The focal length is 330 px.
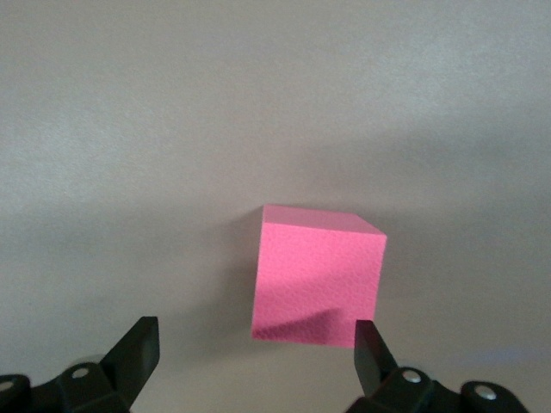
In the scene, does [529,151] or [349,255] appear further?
[529,151]

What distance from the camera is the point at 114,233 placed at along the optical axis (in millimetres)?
212

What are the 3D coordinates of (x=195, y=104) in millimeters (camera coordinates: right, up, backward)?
(-50, 64, -200)

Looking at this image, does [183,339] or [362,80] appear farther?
[183,339]

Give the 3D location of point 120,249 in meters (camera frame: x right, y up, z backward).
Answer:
(-0.101, -0.026, -0.214)

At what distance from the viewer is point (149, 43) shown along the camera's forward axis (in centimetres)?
19.4

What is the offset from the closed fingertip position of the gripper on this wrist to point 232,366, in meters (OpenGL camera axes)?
(-0.021, -0.046, -0.065)

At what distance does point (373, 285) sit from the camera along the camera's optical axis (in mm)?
159

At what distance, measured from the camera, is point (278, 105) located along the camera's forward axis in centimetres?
20.1

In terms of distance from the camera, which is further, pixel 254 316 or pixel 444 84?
pixel 444 84

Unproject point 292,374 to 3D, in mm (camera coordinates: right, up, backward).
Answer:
(10, -115, -232)

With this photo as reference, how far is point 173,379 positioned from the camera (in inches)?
9.08

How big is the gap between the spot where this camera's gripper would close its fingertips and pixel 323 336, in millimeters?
32

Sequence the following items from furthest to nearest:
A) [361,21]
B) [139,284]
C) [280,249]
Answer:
1. [139,284]
2. [361,21]
3. [280,249]

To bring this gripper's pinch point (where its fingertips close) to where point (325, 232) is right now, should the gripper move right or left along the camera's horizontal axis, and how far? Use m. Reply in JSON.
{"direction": "right", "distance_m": 0.032}

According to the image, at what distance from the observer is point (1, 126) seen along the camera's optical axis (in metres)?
0.20

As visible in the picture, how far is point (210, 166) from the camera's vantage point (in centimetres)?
20.7

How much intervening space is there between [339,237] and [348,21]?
13.0 centimetres

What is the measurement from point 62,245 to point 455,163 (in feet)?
0.84

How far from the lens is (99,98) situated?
199mm

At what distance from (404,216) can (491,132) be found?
2.93 inches

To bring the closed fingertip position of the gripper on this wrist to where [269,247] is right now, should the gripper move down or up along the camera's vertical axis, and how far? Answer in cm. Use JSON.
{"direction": "up", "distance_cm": 4.5}

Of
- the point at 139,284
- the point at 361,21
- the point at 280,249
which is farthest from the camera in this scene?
the point at 139,284

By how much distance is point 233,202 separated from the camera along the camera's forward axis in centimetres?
21.1

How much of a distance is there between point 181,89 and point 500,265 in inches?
9.24

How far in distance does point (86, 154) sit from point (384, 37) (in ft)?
0.63

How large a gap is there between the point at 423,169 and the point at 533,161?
0.07 meters
